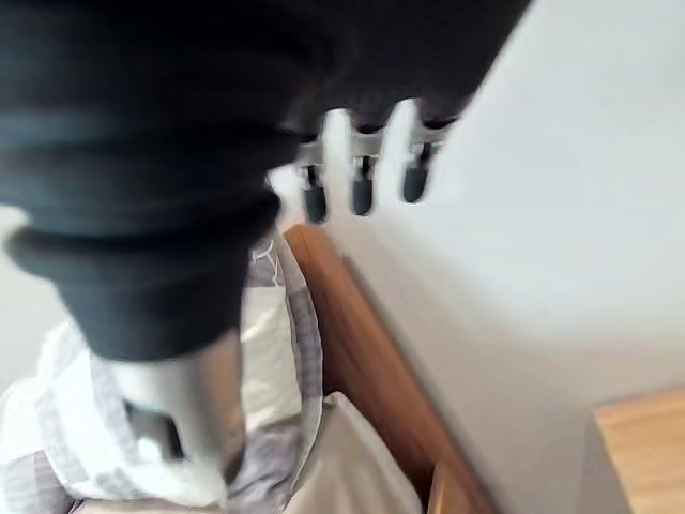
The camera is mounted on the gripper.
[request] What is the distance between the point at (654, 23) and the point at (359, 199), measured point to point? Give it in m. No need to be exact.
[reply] 0.41 meters
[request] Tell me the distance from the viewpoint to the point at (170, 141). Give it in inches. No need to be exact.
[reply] 2 inches
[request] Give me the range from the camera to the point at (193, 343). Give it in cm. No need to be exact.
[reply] 7 centimeters
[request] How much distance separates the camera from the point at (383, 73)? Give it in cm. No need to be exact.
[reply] 7 centimeters
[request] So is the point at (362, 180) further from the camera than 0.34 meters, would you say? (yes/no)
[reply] no
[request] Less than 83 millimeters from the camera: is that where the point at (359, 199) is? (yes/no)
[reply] no
